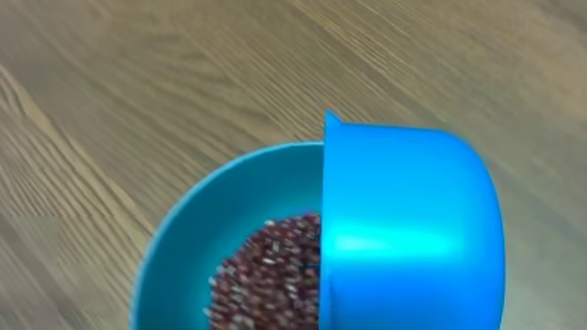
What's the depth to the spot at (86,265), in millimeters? The camera is 344 mm from the spot at (86,265).
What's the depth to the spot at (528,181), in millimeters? The camera is 343 mm from the spot at (528,181).
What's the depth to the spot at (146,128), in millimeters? The camera is 387 mm from the spot at (146,128).
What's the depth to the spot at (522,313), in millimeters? The camera is 304 mm from the spot at (522,313).
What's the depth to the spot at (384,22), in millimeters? The camera is 415 mm from the spot at (384,22).
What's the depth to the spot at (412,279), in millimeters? The camera is 96 mm from the spot at (412,279).
